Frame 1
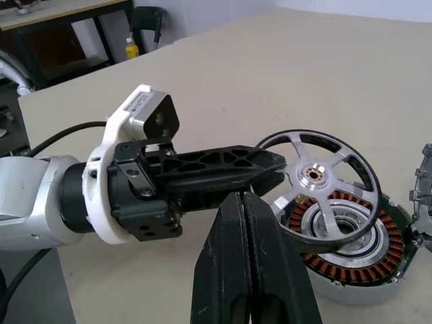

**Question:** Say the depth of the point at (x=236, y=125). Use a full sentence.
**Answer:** The camera is separated from the point at (x=236, y=125) by 35.8 centimetres.

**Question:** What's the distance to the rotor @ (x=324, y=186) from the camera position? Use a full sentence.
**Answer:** The estimated depth of the rotor @ (x=324, y=186) from the camera is 15.9 centimetres.

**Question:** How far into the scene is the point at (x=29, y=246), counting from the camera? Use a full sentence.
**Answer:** Relative to the camera, the point at (x=29, y=246) sits at a depth of 16.8 centimetres.

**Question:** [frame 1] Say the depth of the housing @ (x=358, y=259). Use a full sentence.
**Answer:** The depth of the housing @ (x=358, y=259) is 17.0 centimetres.

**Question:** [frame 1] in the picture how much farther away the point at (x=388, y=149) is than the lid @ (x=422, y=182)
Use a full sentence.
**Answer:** The distance from the camera to the point at (x=388, y=149) exceeds that to the lid @ (x=422, y=182) by 9.8 centimetres.

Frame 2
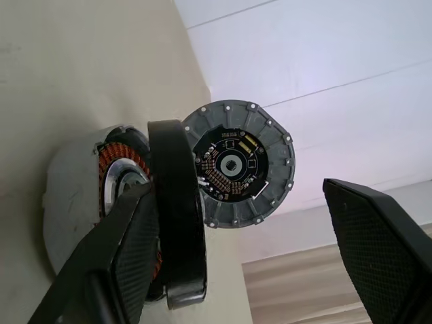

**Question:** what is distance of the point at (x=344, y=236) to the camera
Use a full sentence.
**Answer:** In camera coordinates, the point at (x=344, y=236) has a depth of 8.9 centimetres.

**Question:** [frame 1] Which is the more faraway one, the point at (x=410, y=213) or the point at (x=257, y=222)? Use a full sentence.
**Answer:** Comparing the point at (x=410, y=213) with the point at (x=257, y=222), the object at greater depth is the point at (x=410, y=213).

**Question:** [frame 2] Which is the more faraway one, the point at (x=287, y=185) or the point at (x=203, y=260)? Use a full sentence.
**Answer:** Seen from the camera, of the point at (x=287, y=185) and the point at (x=203, y=260) the further one is the point at (x=287, y=185).

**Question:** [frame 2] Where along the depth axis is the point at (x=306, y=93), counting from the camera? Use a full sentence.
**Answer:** The camera is separated from the point at (x=306, y=93) by 86.6 centimetres.

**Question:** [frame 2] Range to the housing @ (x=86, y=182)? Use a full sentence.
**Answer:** The housing @ (x=86, y=182) has a depth from the camera of 10.2 centimetres.

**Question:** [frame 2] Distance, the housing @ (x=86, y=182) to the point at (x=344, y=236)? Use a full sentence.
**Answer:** The vector from the housing @ (x=86, y=182) to the point at (x=344, y=236) has a length of 9.4 centimetres.

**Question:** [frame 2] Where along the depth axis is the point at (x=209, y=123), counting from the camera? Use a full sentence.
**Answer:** The distance from the camera to the point at (x=209, y=123) is 17.4 centimetres.

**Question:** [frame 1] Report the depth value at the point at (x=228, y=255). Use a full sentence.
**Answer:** Measured from the camera, the point at (x=228, y=255) is 6.6 centimetres away.

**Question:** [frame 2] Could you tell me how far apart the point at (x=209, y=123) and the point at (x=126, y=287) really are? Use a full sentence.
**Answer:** Between the point at (x=209, y=123) and the point at (x=126, y=287), the distance is 12.5 centimetres.

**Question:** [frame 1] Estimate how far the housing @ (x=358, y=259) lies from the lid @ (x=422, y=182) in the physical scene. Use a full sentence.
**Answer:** A straight line from the lid @ (x=422, y=182) to the housing @ (x=358, y=259) would be 6.9 centimetres long.

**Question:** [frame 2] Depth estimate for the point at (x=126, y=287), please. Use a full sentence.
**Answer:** The scene depth at the point at (x=126, y=287) is 6.3 centimetres.

